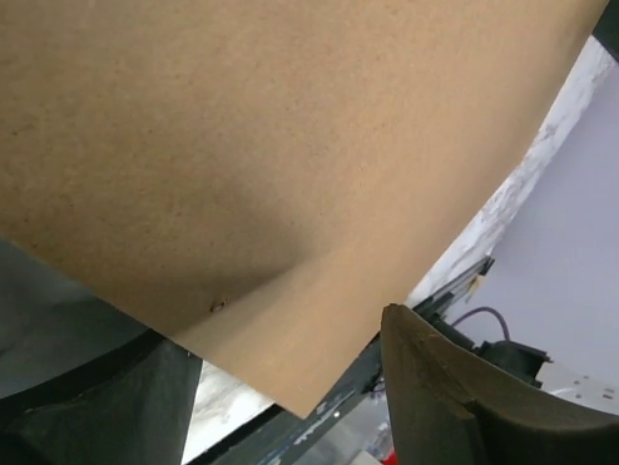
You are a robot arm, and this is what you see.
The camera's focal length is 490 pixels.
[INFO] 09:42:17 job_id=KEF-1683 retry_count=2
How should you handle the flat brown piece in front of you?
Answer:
Grip it gently but firmly near an edge and move it slowly so that it doesn't bend or knock into things nearby.
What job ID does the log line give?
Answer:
KEF-1683
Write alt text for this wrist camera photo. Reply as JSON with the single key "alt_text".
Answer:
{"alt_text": "Close-up of a flat brown sheet filling much of the view, with dark gripper fingers at the bottom edge and a pale wall to the right."}
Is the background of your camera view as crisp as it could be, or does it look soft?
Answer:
The background looks soft and somewhat blurry, with little fine detail.
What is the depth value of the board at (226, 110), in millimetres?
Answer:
approx. 100mm
